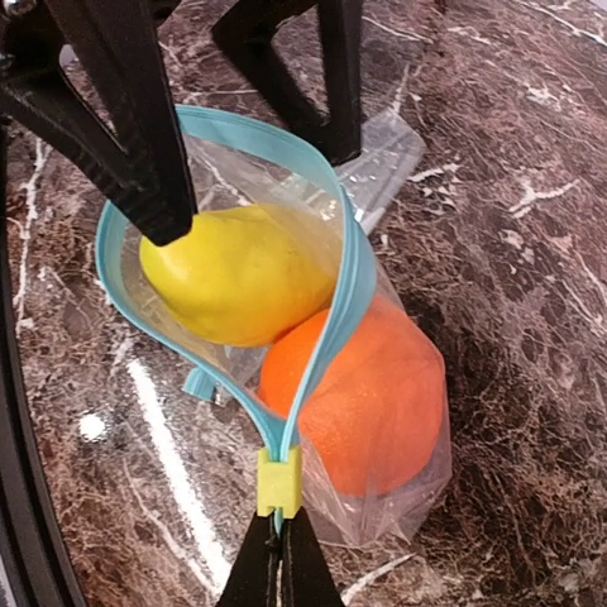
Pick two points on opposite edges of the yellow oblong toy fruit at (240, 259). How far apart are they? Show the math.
Actual size ≈ 5.1 cm
Edges: (240, 208), (240, 345)
Size in the image = 345 - 208 = 137 px
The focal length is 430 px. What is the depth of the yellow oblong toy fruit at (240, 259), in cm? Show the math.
Distance from the camera = focal length * actual size / size in the image = 430 * 5.1 / 137 = 16.0 cm
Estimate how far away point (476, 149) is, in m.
0.274
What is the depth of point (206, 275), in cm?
14.1
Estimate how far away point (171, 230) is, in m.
0.090
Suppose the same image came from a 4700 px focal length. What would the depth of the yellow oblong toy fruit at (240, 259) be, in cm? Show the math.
Distance from the camera = focal length * actual size / size in the image = 4700 * 5.1 / 137 = 175.0 cm
